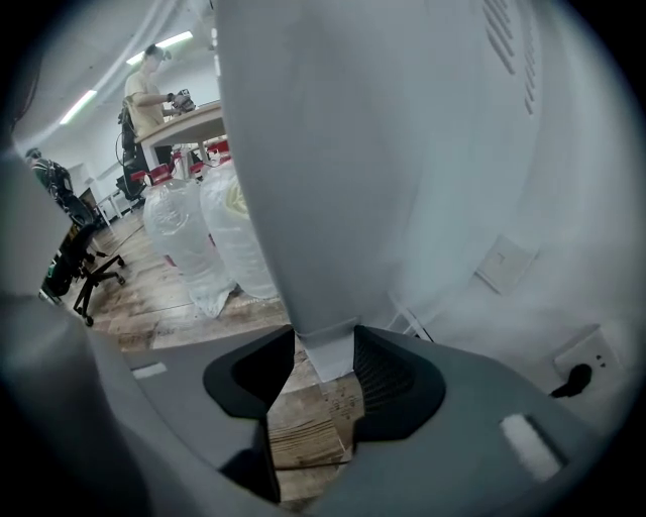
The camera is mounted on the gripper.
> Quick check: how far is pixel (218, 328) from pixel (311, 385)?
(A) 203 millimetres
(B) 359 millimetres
(B) 359 millimetres
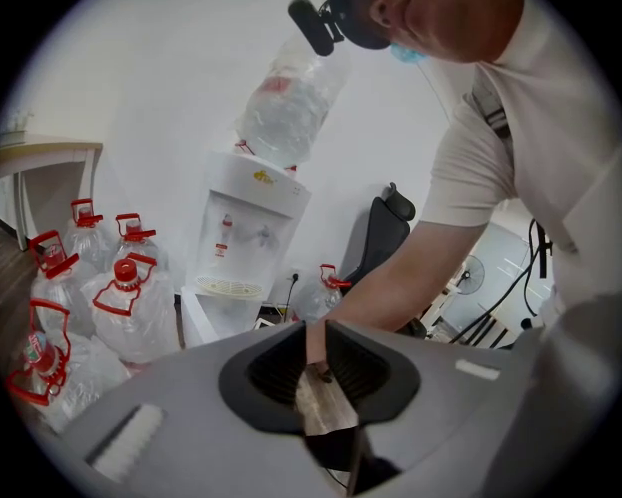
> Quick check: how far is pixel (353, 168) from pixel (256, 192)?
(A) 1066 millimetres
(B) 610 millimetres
(B) 610 millimetres
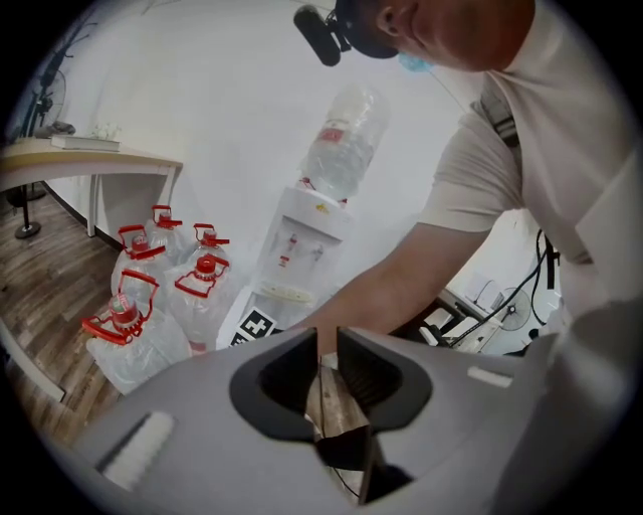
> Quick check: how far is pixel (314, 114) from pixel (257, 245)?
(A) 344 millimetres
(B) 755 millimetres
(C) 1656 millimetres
(B) 755 millimetres
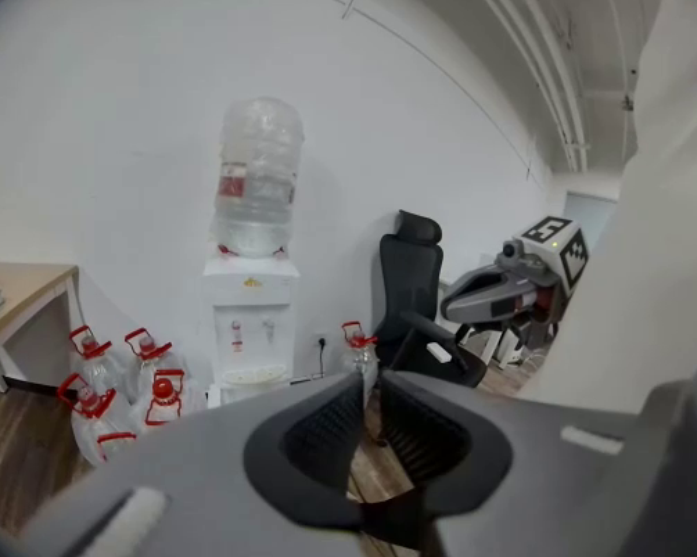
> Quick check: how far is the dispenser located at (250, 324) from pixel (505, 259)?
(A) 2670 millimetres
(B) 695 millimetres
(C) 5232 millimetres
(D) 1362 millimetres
(B) 695 millimetres
